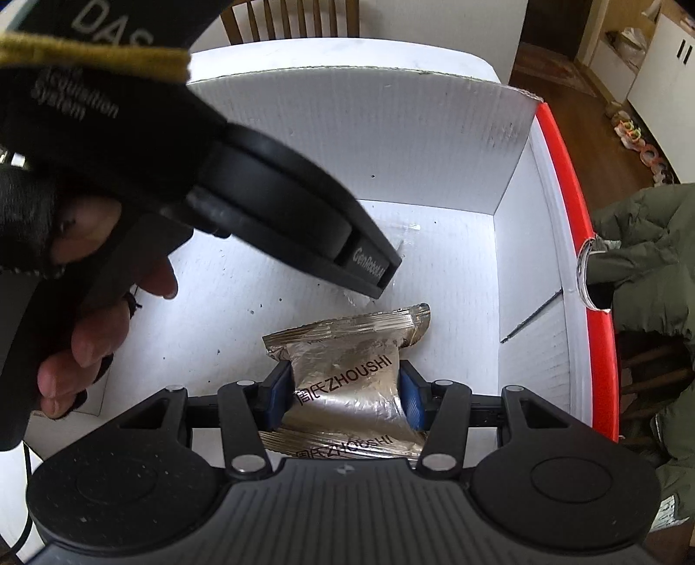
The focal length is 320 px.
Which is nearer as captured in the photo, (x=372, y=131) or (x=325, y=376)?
(x=325, y=376)

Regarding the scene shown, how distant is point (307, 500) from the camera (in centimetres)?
4.7

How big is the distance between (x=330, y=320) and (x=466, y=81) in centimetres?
15.2

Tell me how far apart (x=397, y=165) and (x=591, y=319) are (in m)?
0.16

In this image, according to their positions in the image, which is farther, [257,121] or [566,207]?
[257,121]

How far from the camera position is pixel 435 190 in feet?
0.74

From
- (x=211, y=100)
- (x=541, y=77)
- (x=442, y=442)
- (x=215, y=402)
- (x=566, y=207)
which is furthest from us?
(x=541, y=77)

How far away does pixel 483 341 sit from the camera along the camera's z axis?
0.624ft

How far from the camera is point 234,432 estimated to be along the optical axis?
2.63 inches

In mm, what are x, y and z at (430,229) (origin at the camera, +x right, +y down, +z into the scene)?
(62, -43, 225)

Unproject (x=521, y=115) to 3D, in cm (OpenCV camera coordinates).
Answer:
(10.3, -10.2, 14.9)

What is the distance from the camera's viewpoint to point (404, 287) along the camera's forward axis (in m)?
0.21

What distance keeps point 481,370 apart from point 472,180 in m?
0.13

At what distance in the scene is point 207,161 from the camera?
2.38 inches

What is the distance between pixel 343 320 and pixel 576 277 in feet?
0.37

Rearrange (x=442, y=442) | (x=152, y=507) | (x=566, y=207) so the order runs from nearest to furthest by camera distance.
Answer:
(x=152, y=507) → (x=442, y=442) → (x=566, y=207)

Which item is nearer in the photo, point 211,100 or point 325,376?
point 325,376

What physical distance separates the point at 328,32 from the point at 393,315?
1058 mm

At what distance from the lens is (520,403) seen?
0.256ft

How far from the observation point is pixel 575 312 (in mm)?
104

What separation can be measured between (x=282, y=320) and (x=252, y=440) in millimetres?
143

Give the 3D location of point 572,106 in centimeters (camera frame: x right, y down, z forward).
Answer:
(144.9, -116.6, 143.1)

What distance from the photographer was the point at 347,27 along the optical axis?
2.458ft
